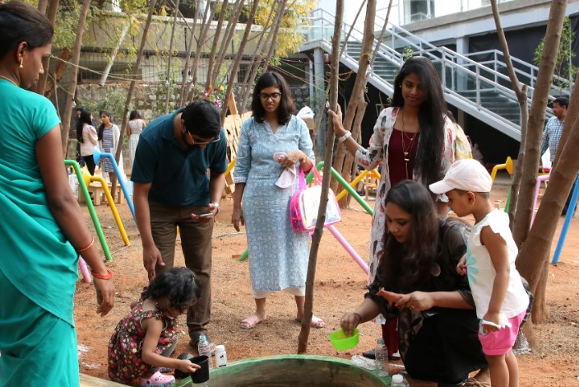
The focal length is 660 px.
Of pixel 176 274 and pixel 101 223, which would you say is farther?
pixel 101 223

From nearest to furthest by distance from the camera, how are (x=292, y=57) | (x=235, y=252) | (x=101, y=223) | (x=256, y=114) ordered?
(x=256, y=114) < (x=235, y=252) < (x=101, y=223) < (x=292, y=57)

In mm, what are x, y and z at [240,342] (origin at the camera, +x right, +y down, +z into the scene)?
(-294, 895, 3923)

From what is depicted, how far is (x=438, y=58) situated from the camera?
15.8 metres

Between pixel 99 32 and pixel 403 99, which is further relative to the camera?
pixel 99 32

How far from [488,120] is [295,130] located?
10317mm

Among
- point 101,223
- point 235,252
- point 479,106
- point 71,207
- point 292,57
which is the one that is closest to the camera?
point 71,207

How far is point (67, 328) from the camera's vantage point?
2.18 meters

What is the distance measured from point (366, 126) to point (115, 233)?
12301 mm

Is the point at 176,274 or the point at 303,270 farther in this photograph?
the point at 303,270

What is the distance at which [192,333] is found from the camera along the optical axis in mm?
3784

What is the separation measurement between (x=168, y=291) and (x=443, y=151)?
1.50 metres

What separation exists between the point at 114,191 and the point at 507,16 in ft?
30.3

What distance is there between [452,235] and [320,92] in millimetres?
15695

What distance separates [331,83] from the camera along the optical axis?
3.21m

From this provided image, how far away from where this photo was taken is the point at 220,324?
428 centimetres

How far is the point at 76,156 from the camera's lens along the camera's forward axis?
527 inches

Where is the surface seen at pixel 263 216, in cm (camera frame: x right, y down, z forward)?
(-16, 15, 405)

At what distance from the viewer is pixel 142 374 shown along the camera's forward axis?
3088 millimetres

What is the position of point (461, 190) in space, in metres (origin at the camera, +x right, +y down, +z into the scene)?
(0.68, -0.01, 2.56)

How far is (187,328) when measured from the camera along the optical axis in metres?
3.93

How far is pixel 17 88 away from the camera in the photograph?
2.04 meters

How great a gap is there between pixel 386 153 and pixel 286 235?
3.12 ft
